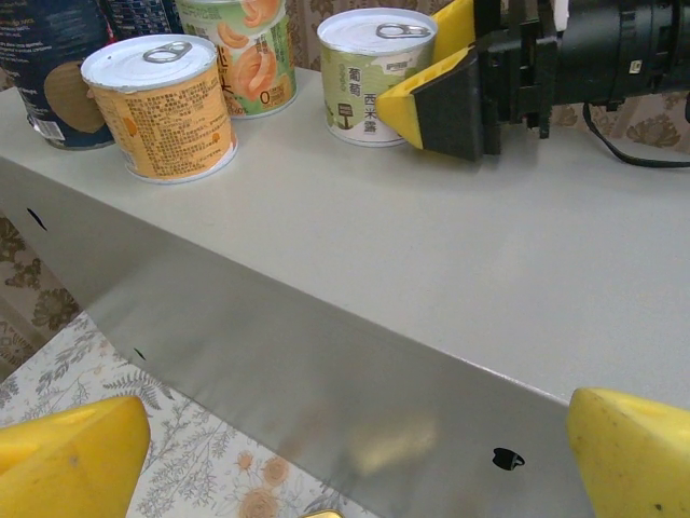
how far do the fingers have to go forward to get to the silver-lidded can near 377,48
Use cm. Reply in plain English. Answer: The approach depth from the fingertips to the silver-lidded can near 377,48 is about 20.2 cm.
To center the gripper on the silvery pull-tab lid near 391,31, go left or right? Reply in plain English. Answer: In this image, the silvery pull-tab lid near 391,31 sits on the gripper's right.
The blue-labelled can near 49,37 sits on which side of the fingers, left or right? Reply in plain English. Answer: From the hand's current position, the blue-labelled can near 49,37 is to the left.
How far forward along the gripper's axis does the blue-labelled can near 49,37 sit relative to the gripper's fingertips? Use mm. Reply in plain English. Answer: The forward offset of the blue-labelled can near 49,37 from the gripper's fingertips along the gripper's axis is 199 mm.
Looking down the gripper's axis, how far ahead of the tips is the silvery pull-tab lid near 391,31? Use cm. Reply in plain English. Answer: For the fingertips to be even with the silvery pull-tab lid near 391,31, the arm must advance 22.5 cm.
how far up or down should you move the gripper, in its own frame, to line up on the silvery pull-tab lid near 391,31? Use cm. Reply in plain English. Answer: In gripper coordinates, the vertical correction needed to align with the silvery pull-tab lid near 391,31 is 8.6 cm up.
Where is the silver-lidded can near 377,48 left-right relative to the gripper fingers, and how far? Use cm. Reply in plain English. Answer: Lining my fingers up with the silver-lidded can near 377,48 takes a sideways move of 1.4 cm to the right.
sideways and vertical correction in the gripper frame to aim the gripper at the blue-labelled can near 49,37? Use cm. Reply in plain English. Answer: Aligning the claw with the blue-labelled can near 49,37 in the end effector's frame takes 17.3 cm to the left and 8.2 cm up.
